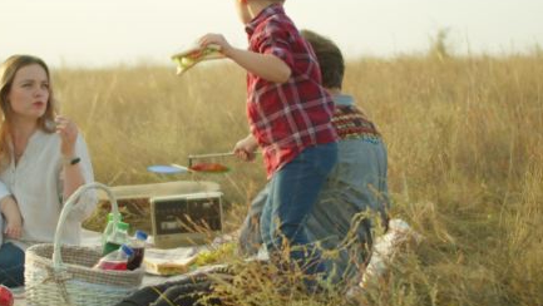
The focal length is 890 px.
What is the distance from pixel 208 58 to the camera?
3.33m

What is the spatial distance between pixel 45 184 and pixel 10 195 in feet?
0.57

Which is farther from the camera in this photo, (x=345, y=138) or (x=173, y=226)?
(x=173, y=226)

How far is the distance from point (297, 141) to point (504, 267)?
3.00 ft

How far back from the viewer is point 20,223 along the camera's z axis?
4238mm

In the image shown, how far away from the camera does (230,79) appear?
10327 millimetres

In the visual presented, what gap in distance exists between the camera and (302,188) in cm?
352

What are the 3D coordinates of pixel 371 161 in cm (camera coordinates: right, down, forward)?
(42, 3, 376)

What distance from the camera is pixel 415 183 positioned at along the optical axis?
18.7ft

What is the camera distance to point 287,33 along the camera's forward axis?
3543 millimetres

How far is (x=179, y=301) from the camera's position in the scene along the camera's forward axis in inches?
131

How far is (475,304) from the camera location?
305cm

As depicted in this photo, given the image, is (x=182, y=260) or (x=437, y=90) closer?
(x=182, y=260)

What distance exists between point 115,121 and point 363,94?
90.8 inches

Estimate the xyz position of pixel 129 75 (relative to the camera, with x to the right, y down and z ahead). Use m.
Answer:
(-2.06, -1.12, 12.75)

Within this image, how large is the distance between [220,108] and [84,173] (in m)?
4.09

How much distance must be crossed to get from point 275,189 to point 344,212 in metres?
0.31

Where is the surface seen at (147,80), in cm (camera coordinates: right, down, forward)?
(-164, -95, 1160)

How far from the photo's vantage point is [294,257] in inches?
137

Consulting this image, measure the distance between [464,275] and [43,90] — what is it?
2.19m

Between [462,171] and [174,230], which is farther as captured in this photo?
[462,171]

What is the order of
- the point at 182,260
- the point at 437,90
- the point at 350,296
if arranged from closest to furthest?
1. the point at 350,296
2. the point at 182,260
3. the point at 437,90

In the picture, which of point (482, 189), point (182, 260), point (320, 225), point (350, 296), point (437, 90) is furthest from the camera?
point (437, 90)
